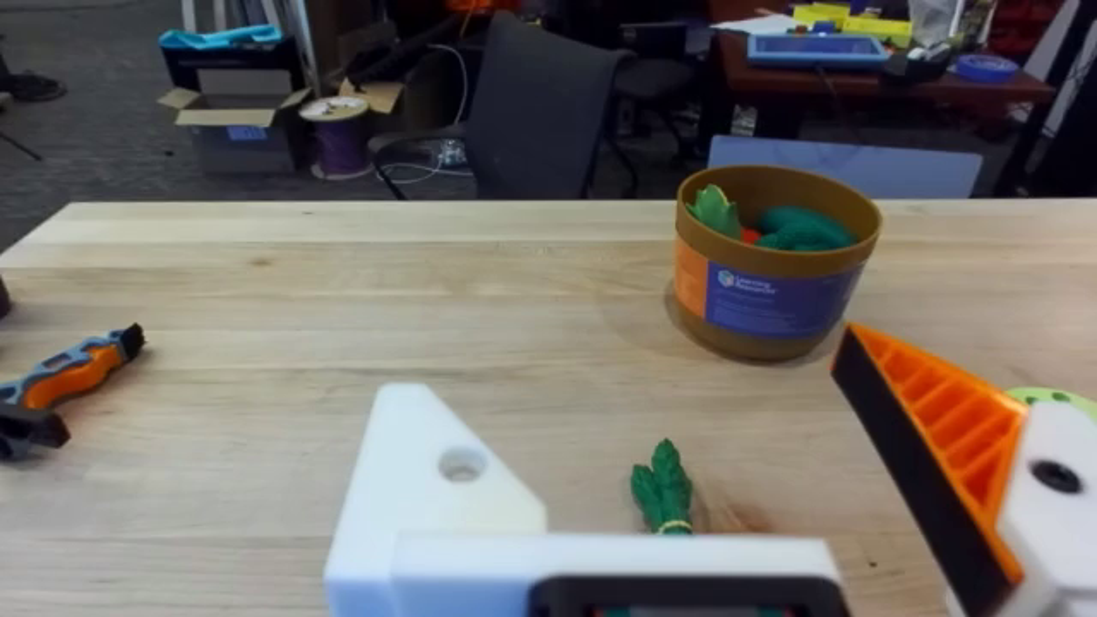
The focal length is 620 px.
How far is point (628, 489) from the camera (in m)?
0.36
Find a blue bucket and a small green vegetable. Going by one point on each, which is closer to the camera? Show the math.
Blue bucket: pixel (773, 273), depth ~ 39.5 cm
Small green vegetable: pixel (662, 489), depth ~ 33.3 cm
Compare the depths: 33.3 < 39.5
Answer: small green vegetable
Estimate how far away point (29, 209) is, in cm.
264.5
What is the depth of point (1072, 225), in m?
0.62
